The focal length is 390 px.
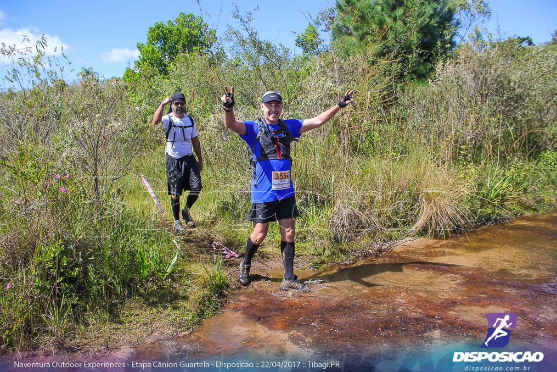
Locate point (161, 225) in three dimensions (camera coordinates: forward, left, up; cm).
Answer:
(458, 137, -46)

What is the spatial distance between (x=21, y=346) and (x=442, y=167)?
6.08 meters

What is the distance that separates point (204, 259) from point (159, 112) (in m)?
2.11

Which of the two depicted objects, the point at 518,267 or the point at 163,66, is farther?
the point at 163,66

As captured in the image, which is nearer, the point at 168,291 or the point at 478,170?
the point at 168,291

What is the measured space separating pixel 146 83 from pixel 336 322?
10.4 meters

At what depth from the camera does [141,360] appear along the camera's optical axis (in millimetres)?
2984

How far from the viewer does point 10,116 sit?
398 cm

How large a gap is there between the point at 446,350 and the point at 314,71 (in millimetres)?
5597

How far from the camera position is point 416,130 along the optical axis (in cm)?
741

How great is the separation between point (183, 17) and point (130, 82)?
47.9 feet

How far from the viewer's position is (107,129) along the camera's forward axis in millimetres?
4340

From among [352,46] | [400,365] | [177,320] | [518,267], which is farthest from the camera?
[352,46]

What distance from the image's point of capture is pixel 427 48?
40.6ft

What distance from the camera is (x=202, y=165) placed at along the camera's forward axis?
19.0 ft

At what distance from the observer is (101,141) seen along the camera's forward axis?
4.36 m

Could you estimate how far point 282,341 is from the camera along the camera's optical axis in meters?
3.20

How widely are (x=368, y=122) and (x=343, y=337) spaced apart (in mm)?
4367

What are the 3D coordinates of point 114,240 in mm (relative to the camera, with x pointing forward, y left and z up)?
(3781, 1584, -532)

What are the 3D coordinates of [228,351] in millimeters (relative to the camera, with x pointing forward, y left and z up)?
(3093, 400, -1309)

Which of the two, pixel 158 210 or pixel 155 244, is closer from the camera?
pixel 155 244

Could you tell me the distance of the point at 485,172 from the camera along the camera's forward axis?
23.6ft

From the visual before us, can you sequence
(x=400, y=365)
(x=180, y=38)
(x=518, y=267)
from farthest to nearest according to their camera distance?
(x=180, y=38) > (x=518, y=267) > (x=400, y=365)
